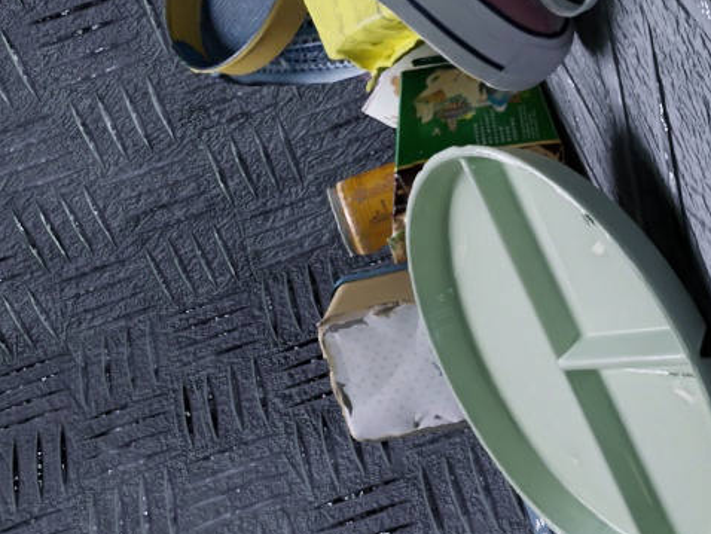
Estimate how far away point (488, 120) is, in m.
0.77
